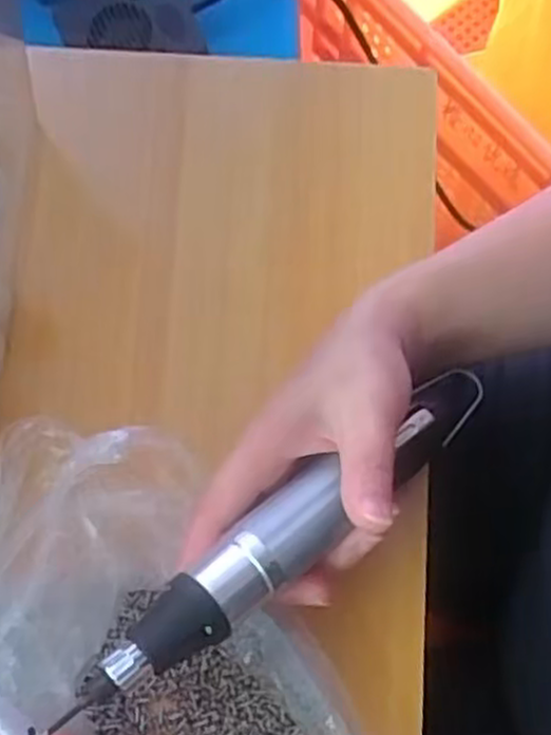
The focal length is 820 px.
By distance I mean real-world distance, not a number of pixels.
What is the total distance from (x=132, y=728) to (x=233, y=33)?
0.466 m

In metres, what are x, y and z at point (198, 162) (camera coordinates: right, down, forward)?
(-0.042, -0.108, 0.486)

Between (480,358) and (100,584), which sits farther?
(480,358)

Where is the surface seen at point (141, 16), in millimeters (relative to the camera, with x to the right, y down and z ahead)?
(-81, -204, 552)

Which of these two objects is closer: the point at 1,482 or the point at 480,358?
the point at 1,482

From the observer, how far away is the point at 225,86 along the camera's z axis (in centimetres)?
47.5

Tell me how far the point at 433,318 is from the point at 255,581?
0.462 ft

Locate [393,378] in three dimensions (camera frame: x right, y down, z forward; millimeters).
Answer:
(47, 6, 330)

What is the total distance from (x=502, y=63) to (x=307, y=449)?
1.931 feet

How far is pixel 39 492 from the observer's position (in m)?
0.334

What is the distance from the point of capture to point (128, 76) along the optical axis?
472 mm

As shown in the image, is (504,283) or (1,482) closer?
(1,482)

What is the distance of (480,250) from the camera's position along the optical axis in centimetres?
38.1

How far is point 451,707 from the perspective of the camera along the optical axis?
441 millimetres

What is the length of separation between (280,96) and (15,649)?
32.2 cm

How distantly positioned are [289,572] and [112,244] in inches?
9.75

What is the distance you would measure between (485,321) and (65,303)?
9.27 inches

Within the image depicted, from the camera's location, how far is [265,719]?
1.091 feet

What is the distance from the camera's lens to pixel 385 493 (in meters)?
0.299

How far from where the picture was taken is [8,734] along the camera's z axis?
0.262 metres

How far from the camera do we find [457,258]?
37.7 centimetres
